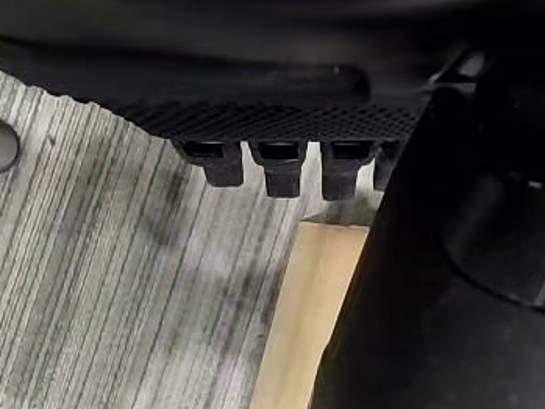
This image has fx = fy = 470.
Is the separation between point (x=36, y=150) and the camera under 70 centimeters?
yes
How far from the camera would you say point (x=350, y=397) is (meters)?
0.079 meters
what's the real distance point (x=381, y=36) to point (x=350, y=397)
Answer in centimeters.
5.8 centimeters
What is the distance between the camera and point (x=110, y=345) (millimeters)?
560 millimeters
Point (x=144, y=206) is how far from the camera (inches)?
22.1 inches
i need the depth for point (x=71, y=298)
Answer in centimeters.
54.4 centimeters
